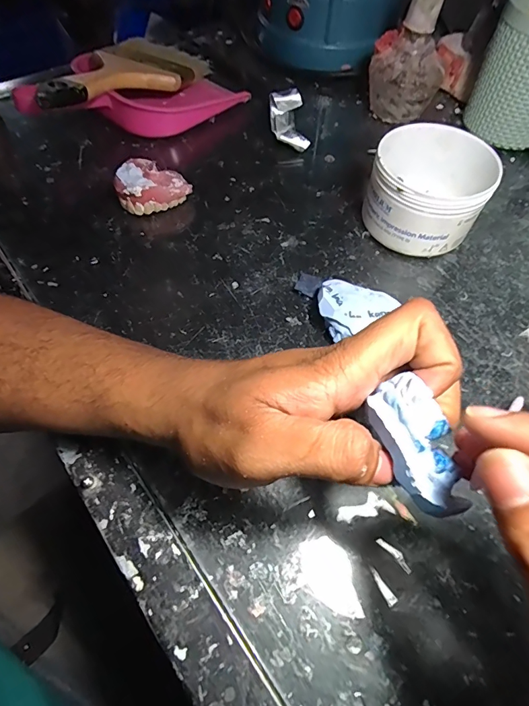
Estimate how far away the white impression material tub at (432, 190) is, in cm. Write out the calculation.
Edges: (364, 190), (496, 190)
Physical span ≈ 10.7 cm
Apparent span = 496 - 364 = 132 px
Focal length ≈ 410 px
Depth = focal length · physical span / apparent span = 410 · 10.7 / 132 = 33.2 cm
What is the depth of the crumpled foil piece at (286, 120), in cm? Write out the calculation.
Edges: (290, 88), (301, 152)
Physical span ≈ 6.6 cm
Apparent span = √((301 - 290)² + (152 - 88)²) = 65 px
Depth = focal length · physical span / apparent span = 410 · 6.6 / 65 = 41.6 cm
